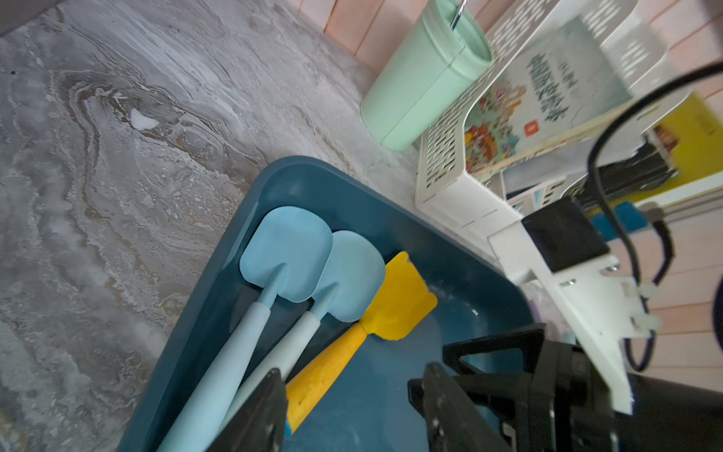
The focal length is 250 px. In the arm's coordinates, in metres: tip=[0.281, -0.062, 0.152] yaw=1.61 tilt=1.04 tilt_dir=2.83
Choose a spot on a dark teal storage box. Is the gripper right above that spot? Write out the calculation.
Dark teal storage box: at (362, 416)
Where the gripper would land: (267, 372)
Gap right in the image: about 0.088 m
Gap up in the image: about -0.033 m
Image right, in the arm's axes = (cos(yaw), sin(yaw)) = (cos(1.61), sin(1.61)) = (-0.039, 0.999)
Image up, in the arm's axes = (-sin(yaw), cos(yaw)) = (-0.999, -0.039)
Move = gap right * image right + gap up * image up = 0.088 * (-0.039, 0.999) + (-0.033) * (-0.999, -0.039) = (0.030, 0.089) m
Target = tip + move = (0.281, -0.062) + (0.030, 0.089) = (0.311, 0.027) m
Length of the move = sqrt(0.030^2 + 0.089^2) = 0.094 m
Lined up (within 0.02 m)? 0.094 >= 0.02, so no
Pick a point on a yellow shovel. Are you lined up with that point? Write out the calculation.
Yellow shovel: at (403, 303)
Where the gripper would land: (267, 372)
Gap right in the image: about 0.126 m
Gap up in the image: about 0.060 m
Image right, in the arm's axes = (cos(yaw), sin(yaw)) = (cos(1.61), sin(1.61)) = (-0.039, 0.999)
Image up, in the arm's axes = (-sin(yaw), cos(yaw)) = (-0.999, -0.039)
Move = gap right * image right + gap up * image up = 0.126 * (-0.039, 0.999) + 0.060 * (-0.999, -0.039) = (-0.065, 0.124) m
Target = tip + move = (0.281, -0.062) + (-0.065, 0.124) = (0.216, 0.062) m
Length of the move = sqrt((-0.065)^2 + 0.124^2) = 0.140 m
Lined up (within 0.02 m)? 0.140 >= 0.02, so no
